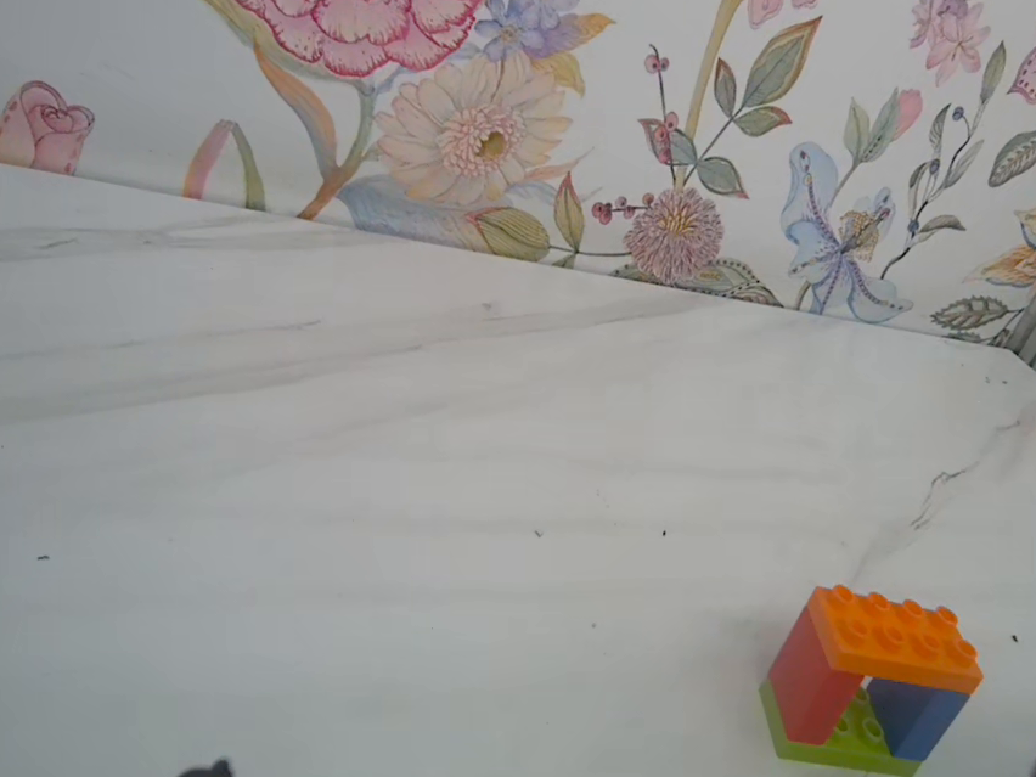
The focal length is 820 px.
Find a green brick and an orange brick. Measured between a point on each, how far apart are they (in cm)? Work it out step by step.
Green brick: at (859, 743), depth ≈ 32.7 cm
Orange brick: at (891, 641), depth ≈ 30.6 cm
Offset in the image plane ≈ 4.6 cm
Depth offset = 32.7 - 30.6 = 2.1 cm
Distance = √(offset in the image plane² + depth offset²) = √(4.6² + 2.1²) = 5.1 cm
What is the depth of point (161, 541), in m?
0.30
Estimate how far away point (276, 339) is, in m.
0.43
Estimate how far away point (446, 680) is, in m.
0.30
